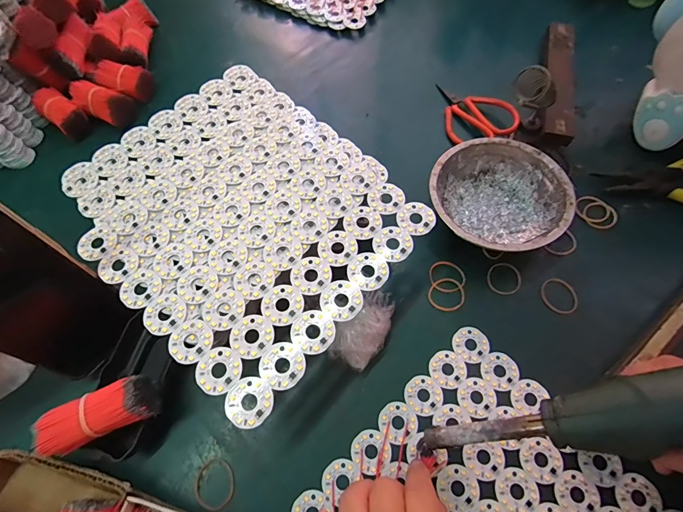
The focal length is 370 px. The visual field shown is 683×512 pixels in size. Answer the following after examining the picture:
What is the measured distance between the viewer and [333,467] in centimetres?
28.5

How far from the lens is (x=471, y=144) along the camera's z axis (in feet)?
1.217

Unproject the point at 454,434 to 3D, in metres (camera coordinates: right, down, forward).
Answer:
(0.077, 0.123, 0.251)

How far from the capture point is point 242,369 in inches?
9.84

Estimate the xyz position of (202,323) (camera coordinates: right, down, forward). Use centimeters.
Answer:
(-10.1, 4.9, 26.6)

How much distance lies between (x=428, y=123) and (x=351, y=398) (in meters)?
0.447

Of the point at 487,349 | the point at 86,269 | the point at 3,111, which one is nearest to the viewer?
the point at 86,269

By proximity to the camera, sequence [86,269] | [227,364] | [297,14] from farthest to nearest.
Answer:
1. [297,14]
2. [86,269]
3. [227,364]

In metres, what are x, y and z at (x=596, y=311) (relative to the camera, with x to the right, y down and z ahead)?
(0.238, 0.052, 0.342)

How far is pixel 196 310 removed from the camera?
0.888 ft

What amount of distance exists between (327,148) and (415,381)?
0.221 metres

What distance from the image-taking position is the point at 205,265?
287mm

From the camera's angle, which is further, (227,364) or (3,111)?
(3,111)

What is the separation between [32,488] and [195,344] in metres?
0.182

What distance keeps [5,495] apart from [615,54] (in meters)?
0.777

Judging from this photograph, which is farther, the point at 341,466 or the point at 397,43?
the point at 397,43

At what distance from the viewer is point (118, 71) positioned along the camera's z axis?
0.458 m

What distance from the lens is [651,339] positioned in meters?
0.301

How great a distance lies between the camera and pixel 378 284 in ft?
0.900

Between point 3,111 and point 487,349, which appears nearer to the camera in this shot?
point 487,349

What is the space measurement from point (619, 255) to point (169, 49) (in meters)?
0.611

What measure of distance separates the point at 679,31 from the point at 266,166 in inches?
15.44

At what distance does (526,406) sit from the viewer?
0.297m
